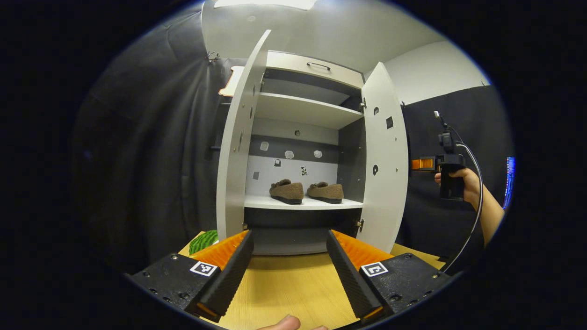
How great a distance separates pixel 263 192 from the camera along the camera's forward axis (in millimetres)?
725

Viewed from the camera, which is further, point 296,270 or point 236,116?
point 296,270

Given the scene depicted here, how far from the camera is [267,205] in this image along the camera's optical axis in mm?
453

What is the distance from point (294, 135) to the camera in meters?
0.767

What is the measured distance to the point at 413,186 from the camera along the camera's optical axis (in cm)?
79.0

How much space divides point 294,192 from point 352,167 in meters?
0.329

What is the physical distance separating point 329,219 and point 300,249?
1.057 feet

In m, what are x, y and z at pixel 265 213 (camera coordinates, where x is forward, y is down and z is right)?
(0.696, 0.272, -0.136)

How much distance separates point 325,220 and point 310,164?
1.191ft

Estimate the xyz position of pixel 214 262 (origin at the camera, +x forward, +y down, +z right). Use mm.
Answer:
(73, 79, -56)

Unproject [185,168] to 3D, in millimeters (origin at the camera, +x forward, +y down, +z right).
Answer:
(638, 21, -564)

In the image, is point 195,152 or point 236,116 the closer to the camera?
point 236,116

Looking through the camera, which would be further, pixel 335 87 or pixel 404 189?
pixel 335 87

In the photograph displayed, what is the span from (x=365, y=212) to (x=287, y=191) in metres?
0.314

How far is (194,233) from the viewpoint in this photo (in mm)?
632

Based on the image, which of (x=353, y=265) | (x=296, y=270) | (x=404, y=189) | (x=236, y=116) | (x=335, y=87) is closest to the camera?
(x=353, y=265)

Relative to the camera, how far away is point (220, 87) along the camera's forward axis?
72.6cm

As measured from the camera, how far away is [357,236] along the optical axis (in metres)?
0.503

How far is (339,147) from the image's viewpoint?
0.797 meters

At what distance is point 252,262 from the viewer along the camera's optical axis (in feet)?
1.464

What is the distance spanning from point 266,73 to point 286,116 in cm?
26.0

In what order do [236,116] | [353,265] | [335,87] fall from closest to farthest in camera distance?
[353,265], [236,116], [335,87]

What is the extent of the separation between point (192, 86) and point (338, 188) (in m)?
0.985
